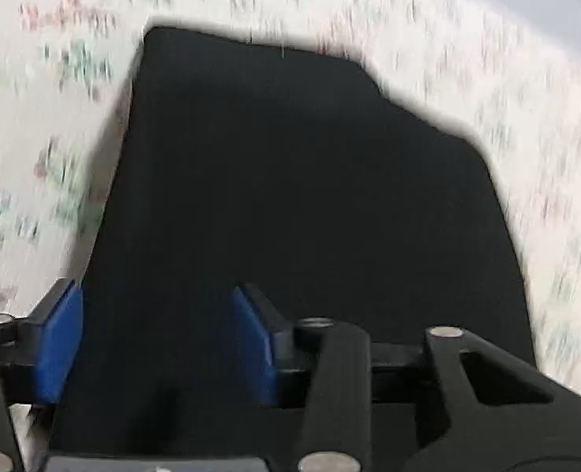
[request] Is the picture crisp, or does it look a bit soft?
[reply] It looks soft and somewhat blurry.
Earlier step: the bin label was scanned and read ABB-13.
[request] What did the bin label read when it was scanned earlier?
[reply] The bin label read ABB-13.
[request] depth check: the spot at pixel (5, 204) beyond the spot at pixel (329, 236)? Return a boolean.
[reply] false
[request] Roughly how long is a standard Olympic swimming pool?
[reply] 50 metres
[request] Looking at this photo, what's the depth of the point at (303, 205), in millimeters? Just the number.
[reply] 245
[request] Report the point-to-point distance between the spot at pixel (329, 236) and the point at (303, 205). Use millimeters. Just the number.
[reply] 18
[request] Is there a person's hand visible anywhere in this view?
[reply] No, there is no hand in view.
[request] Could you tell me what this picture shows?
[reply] A dark, flat piece of what looks like black fabric lies on a pale floral-patterned surface, with black and blue gripper parts along the bottom edge.
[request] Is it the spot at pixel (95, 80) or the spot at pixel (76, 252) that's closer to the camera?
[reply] spot at pixel (76, 252)
